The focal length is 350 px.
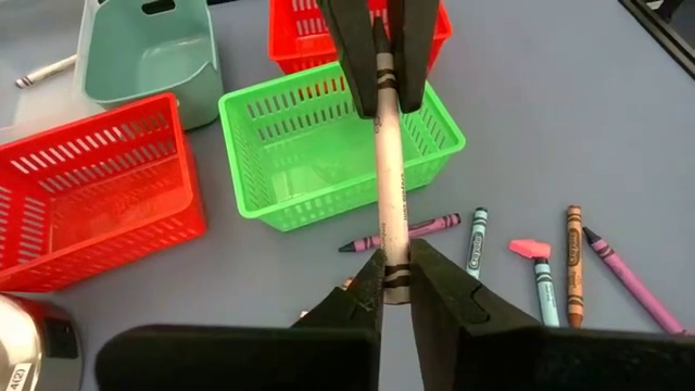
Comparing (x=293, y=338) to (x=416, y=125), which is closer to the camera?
(x=293, y=338)

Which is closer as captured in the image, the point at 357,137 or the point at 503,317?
the point at 503,317

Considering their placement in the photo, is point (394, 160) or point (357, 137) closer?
point (394, 160)

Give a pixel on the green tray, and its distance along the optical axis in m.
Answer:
(338, 147), 0.301 m

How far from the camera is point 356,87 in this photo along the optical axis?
102mm

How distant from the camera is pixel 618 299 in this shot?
0.745 ft

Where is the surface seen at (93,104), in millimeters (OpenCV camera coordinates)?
(-201, -74, 272)

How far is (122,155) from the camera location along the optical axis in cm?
29.3

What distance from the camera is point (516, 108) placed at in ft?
1.01

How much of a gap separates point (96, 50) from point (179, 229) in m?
0.20

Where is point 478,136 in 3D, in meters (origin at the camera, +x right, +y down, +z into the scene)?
(0.108, -0.053, 0.297)

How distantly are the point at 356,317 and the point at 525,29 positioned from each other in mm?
394

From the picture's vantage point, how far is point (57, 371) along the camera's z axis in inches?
8.33

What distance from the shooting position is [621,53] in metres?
0.33

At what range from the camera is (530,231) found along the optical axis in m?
0.25

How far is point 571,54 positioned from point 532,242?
0.700 ft

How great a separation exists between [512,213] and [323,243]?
143 mm

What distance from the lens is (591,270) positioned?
237 millimetres
